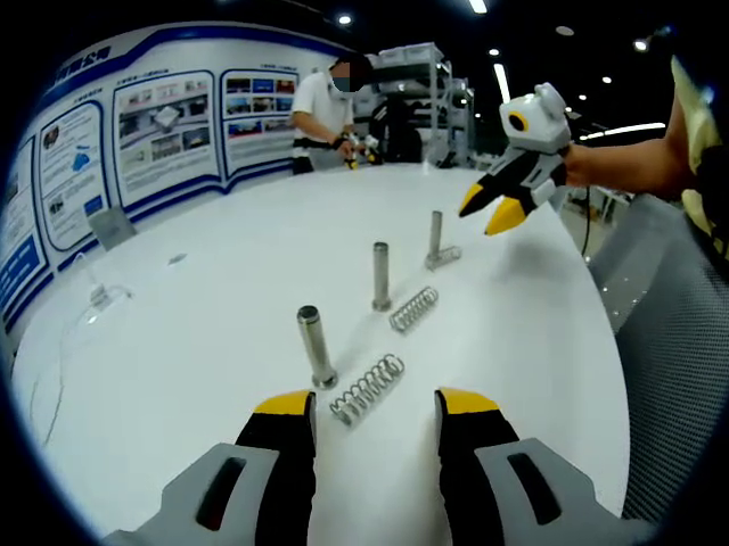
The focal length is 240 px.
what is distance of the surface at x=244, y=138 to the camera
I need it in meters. 1.733
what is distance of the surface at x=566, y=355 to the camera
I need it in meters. 0.142
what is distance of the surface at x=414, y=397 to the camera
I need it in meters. 0.133
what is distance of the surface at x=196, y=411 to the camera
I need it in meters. 0.113
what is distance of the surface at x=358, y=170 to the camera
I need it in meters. 1.166
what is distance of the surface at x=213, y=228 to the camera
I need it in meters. 0.452
